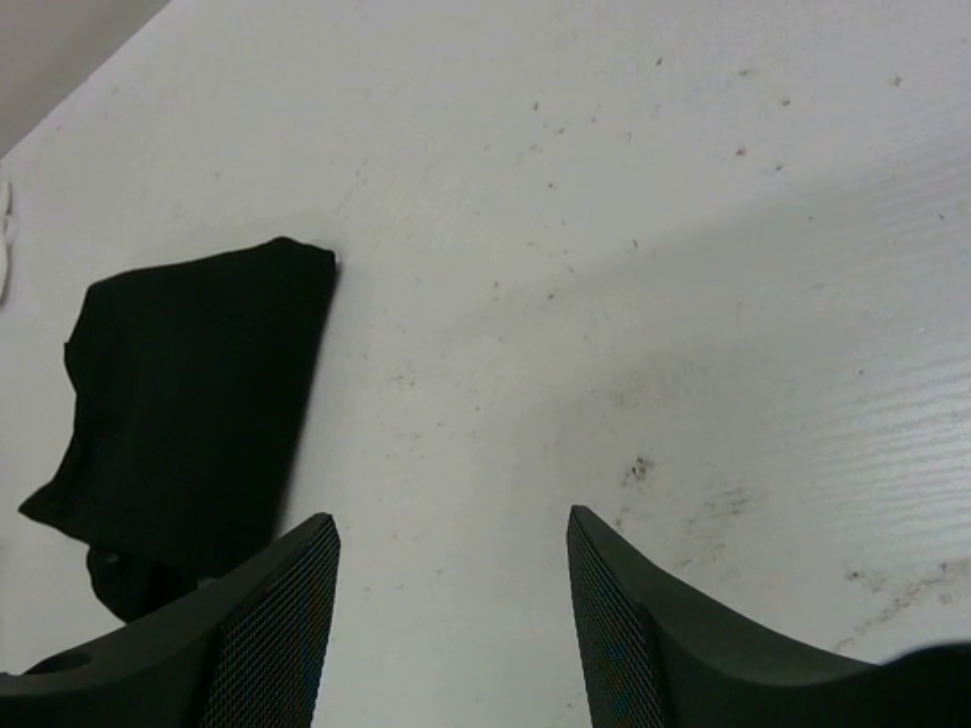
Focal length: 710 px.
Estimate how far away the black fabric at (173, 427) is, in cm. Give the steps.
Real size ≈ 19.0 cm
Endpoints: (120, 617), (222, 256)
Apparent size = √((222 − 120)² + (617 − 256)²) = 375 px
Distance = focal length × real size / apparent size = 710 × 19.0 / 375 = 36.0 cm
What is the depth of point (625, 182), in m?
0.252
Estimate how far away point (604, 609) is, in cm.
11.2
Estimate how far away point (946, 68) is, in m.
0.197
